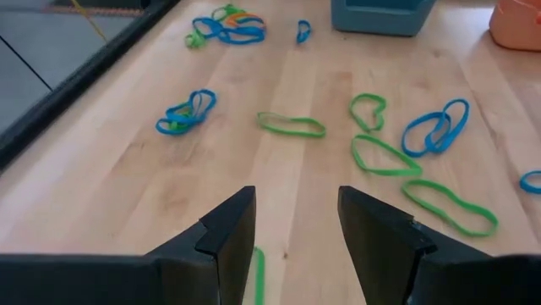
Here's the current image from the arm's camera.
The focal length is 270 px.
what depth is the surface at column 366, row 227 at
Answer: Approximately 8.2 centimeters.
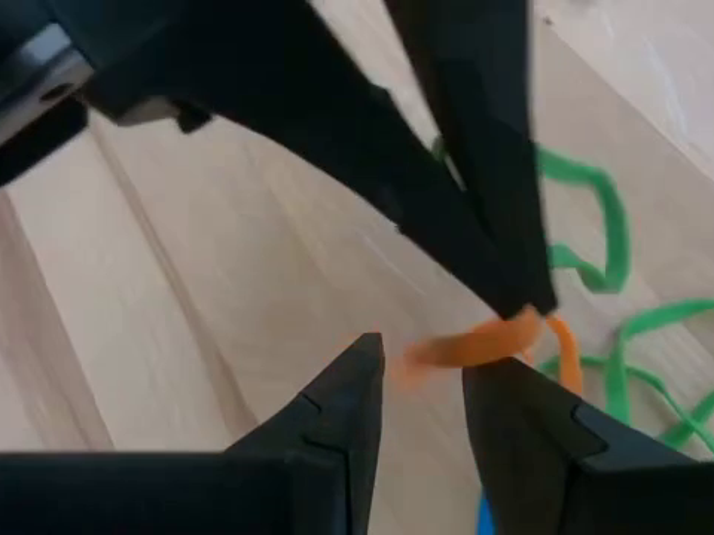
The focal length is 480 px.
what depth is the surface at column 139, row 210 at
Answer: Approximately 20.3 centimeters.
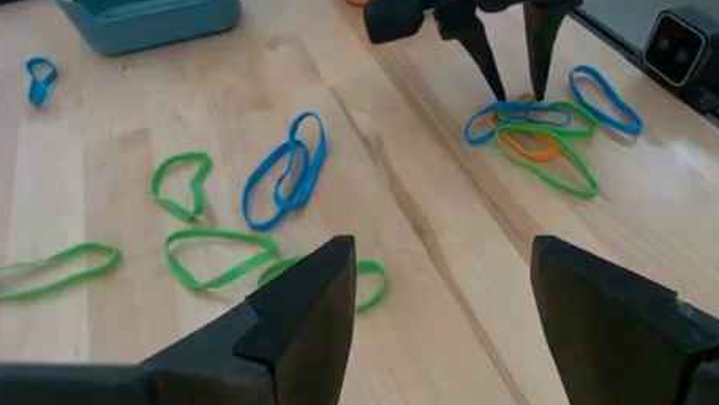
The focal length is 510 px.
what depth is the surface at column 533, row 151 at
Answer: Approximately 34.1 centimeters.
